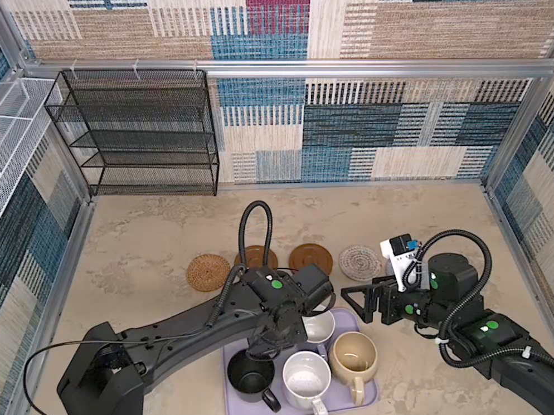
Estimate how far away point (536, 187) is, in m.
1.057
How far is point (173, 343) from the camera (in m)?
0.479
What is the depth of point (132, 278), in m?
1.055
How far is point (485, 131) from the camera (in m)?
1.140
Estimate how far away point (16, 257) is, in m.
0.935
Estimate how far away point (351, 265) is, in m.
1.048
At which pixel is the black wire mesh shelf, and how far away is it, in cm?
(126, 129), 111.1 cm
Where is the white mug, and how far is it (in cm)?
(306, 375), 86.6 cm
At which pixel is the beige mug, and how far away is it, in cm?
(353, 355), 89.3 cm
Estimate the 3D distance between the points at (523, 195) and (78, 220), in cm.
122.6
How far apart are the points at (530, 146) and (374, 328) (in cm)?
62.8
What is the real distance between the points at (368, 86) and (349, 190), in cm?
32.1
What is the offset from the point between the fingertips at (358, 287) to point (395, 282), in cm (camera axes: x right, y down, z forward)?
4.5, -2.0, -9.0
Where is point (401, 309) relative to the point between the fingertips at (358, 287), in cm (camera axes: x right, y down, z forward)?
5.2, 2.3, -9.6
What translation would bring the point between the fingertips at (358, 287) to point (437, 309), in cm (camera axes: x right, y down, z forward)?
9.5, 1.5, -14.1
